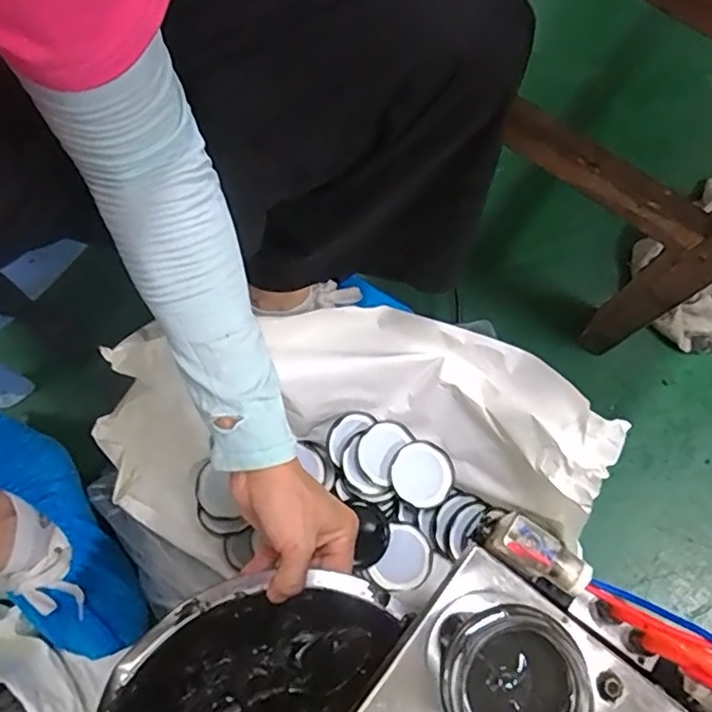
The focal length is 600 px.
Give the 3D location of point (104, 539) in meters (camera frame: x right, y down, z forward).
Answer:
(-0.246, 0.179, 0.586)

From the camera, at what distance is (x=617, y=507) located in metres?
0.64

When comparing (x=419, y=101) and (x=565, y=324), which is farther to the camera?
(x=565, y=324)

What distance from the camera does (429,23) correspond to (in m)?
0.28

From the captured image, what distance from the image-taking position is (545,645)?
27.5 cm

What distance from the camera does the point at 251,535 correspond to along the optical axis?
0.60 meters

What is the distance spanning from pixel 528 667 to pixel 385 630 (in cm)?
17.0

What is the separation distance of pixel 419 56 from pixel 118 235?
0.656 ft

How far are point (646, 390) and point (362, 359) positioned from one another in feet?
1.10

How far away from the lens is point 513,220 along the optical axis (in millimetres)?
710

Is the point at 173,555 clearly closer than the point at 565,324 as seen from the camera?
Yes

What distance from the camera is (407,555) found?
574mm

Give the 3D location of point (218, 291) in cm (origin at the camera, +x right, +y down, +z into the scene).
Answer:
(-8.4, -3.9, 36.6)

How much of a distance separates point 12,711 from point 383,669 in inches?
15.93

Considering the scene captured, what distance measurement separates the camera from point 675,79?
0.72m

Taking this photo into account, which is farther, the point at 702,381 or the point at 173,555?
the point at 702,381

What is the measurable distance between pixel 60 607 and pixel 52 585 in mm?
24

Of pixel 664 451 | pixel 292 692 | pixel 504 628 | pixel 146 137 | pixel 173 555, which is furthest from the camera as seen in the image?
pixel 664 451

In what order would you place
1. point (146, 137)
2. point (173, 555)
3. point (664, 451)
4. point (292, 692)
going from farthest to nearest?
point (664, 451)
point (173, 555)
point (292, 692)
point (146, 137)

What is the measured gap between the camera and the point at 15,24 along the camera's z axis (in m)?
0.22

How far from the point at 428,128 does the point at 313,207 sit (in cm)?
9.0

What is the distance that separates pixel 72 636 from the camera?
55.4 cm

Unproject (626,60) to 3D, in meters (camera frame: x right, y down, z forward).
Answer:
(0.334, -0.364, 0.740)
